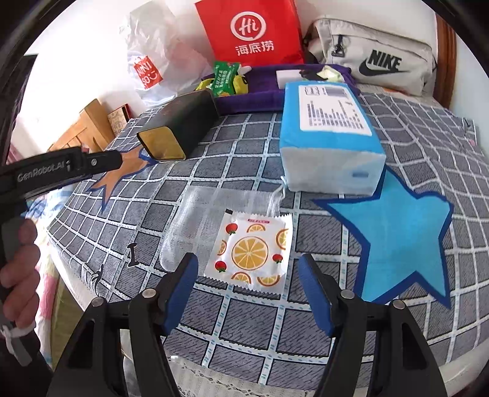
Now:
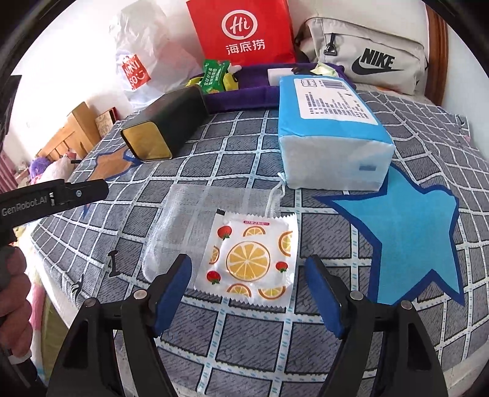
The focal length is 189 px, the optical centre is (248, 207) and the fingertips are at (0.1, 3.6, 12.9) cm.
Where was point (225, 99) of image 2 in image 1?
[235, 103]
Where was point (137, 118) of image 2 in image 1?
[152, 121]
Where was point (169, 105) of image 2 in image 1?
[182, 110]
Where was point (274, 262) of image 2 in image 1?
[271, 254]
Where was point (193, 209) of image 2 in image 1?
[205, 208]
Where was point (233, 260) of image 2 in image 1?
[237, 251]
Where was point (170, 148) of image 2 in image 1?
[183, 150]
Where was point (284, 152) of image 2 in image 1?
[284, 160]
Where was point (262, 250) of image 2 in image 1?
[262, 244]
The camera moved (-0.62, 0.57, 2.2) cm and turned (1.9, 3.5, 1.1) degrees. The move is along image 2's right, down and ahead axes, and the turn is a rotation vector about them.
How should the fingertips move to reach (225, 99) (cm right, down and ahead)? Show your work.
Match in image 1: (235, 103)
Lens distortion: noticeable, but triangulation still works here
Corrected for the turn = (235, 103) rotated by (-1.9, -3.5, -1.1) degrees = (222, 111)
Disparity in y = 111 - 99 = 12 px
Pixels from centre = 111 - 207 = -96 px
Depth = (focal length * move down - pixels from centre * move ahead) / disparity = (189 * 0.57 - (-96) * 2.2) / 12 = (107.73 - (-211.2)) / 12 = 318.93 / 12 = 26.6 cm
Right of the camera ~ -3.7 cm
Down from the camera ~ -17.4 cm
From the fingertips = (right, down, depth) - fingertips = (-3.7, -17.4, 26.6) - (0.1, 3.6, 12.9) = (-3.8, -21.0, 13.7) cm
Would closing now pinch that exact spot? no
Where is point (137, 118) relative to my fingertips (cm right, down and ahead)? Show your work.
Match in image 1: (152, 121)
Lens distortion: too large to triangulate
Estimated depth ~ 20.5 cm
Right of the camera ~ -15.3 cm
Down from the camera ~ -12.4 cm
From the fingertips = (right, down, depth) - fingertips = (-15.3, -12.4, 20.5) - (0.1, 3.6, 12.9) = (-15.4, -16.0, 7.6) cm
Would closing now pinch that exact spot? no
